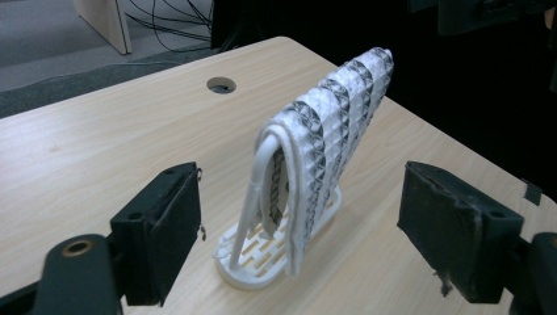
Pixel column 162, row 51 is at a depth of 161.3 cm.
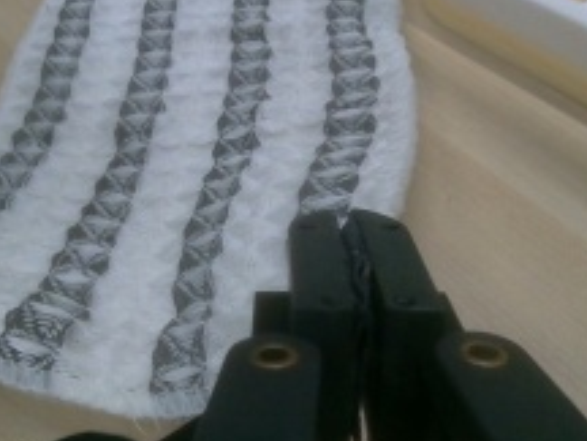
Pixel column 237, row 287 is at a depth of 15.1 cm.
